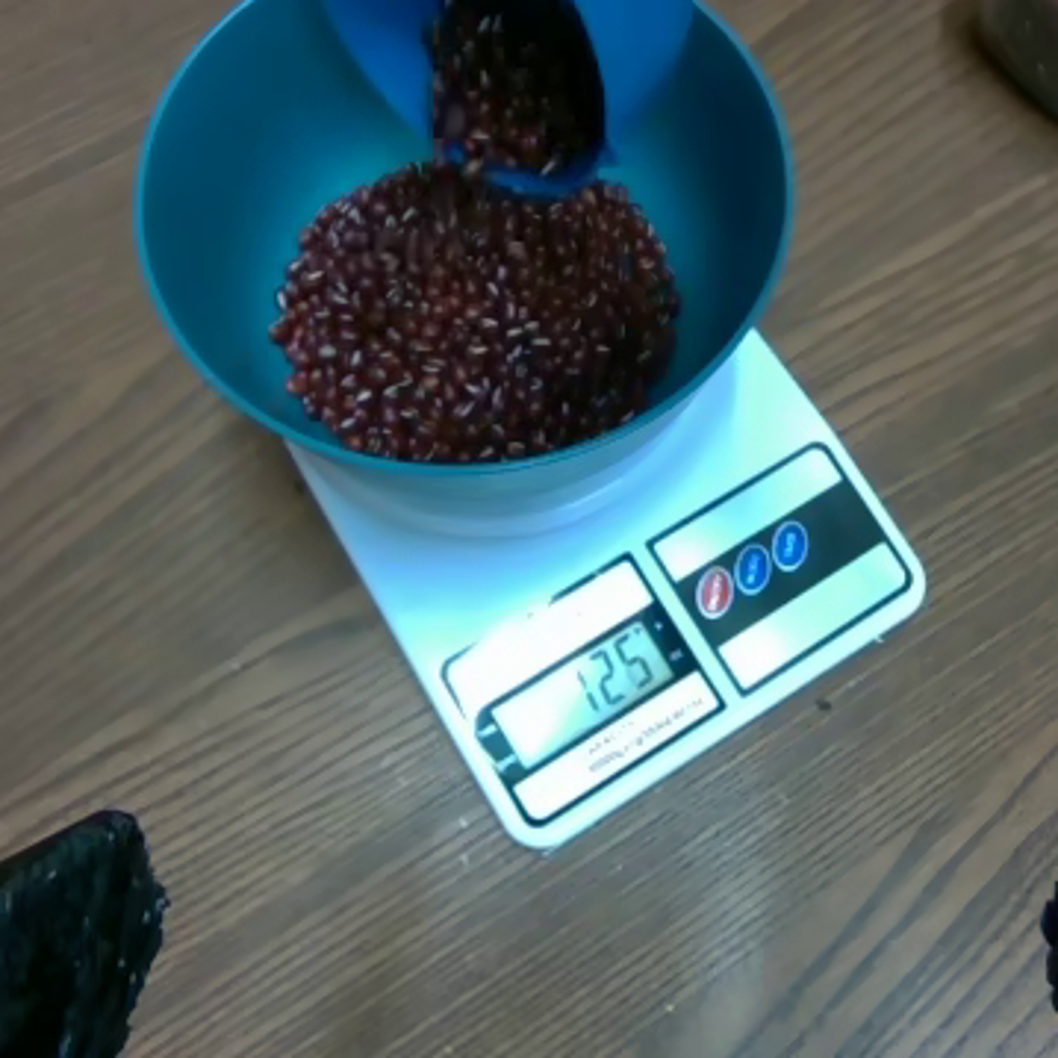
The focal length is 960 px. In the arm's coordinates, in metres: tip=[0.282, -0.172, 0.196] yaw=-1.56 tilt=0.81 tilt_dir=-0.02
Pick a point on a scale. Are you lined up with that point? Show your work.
Scale: pixel (617, 614)
Spot straight below the gripper: (599, 880)
Error right in the image ~ 0.004 m
Error up in the image ~ 0.077 m
Image right, in the arm's axes = (cos(yaw), sin(yaw)) = (cos(-1.56), sin(-1.56)) = (0.011, -1.000)
Image up, in the arm's axes = (-sin(yaw), cos(yaw)) = (1.000, 0.011)
Move = error right * image right + error up * image up = 0.004 * (0.011, -1.000) + 0.077 * (1.000, 0.011) = (0.077, -0.003) m
New position = tip + move = (0.282, -0.172) + (0.077, -0.003) = (0.359, -0.175) m
Length of the move = sqrt(0.077**2 + (-0.003)**2) = 0.077 m
Lined up (within 0.02 m)? 0.077 >= 0.02, so no
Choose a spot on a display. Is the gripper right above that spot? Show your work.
Display: pixel (617, 673)
Spot straight below the gripper: (599, 880)
Error right in the image ~ 0.005 m
Error up in the image ~ 0.060 m
Image right, in the arm's axes = (cos(yaw), sin(yaw)) = (cos(-1.56), sin(-1.56)) = (0.011, -1.000)
Image up, in the arm's axes = (-sin(yaw), cos(yaw)) = (1.000, 0.011)
Move = error right * image right + error up * image up = 0.005 * (0.011, -1.000) + 0.060 * (1.000, 0.011) = (0.060, -0.004) m
New position = tip + move = (0.282, -0.172) + (0.060, -0.004) = (0.342, -0.176) m
Length of the move = sqrt(0.060**2 + (-0.004)**2) = 0.060 m
Lined up (within 0.02 m)? 0.060 >= 0.02, so no
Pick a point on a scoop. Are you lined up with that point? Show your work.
Scoop: pixel (396, 57)
Spot straight below the gripper: (599, 880)
Error right in the image ~ -0.066 m
Error up in the image ~ 0.229 m
Image right, in the arm's axes = (cos(yaw), sin(yaw)) = (cos(-1.56), sin(-1.56)) = (0.011, -1.000)
Image up, in the arm's axes = (-sin(yaw), cos(yaw)) = (1.000, 0.011)
Move = error right * image right + error up * image up = -0.066 * (0.011, -1.000) + 0.229 * (1.000, 0.011) = (0.228, 0.069) m
New position = tip + move = (0.282, -0.172) + (0.228, 0.069) = (0.510, -0.103) m
Length of the move = sqrt(0.228**2 + 0.069**2) = 0.238 m
Lined up (within 0.02 m)? 0.238 >= 0.02, so no
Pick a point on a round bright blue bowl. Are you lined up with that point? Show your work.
Round bright blue bowl: pixel (278, 131)
Spot straight below the gripper: (599, 880)
Error right in the image ~ -0.100 m
Error up in the image ~ 0.208 m
Image right, in the arm's axes = (cos(yaw), sin(yaw)) = (cos(-1.56), sin(-1.56)) = (0.011, -1.000)
Image up, in the arm's axes = (-sin(yaw), cos(yaw)) = (1.000, 0.011)
Move = error right * image right + error up * image up = -0.100 * (0.011, -1.000) + 0.208 * (1.000, 0.011) = (0.207, 0.102) m
New position = tip + move = (0.282, -0.172) + (0.207, 0.102) = (0.489, -0.070) m
Length of the move = sqrt(0.207**2 + 0.102**2) = 0.231 m
Lined up (within 0.02 m)? 0.231 >= 0.02, so no
